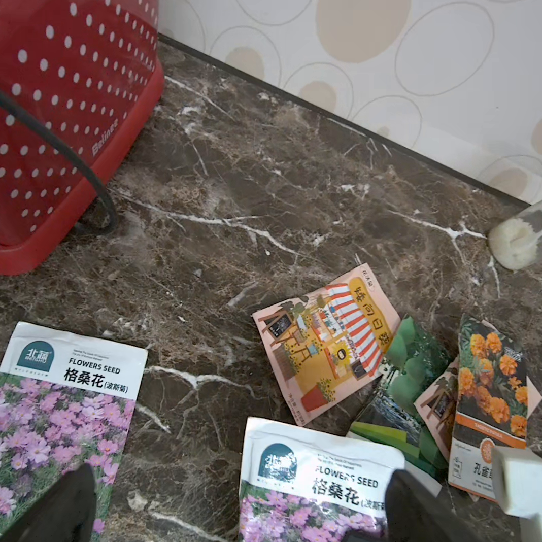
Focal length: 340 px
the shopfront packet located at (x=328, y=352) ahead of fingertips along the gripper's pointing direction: 0.233 meters.
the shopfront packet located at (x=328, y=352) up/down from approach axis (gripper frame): 0.122 meters down.
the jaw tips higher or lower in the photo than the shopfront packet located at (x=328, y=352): Lower.
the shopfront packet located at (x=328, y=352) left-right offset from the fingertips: 0.098 meters right.
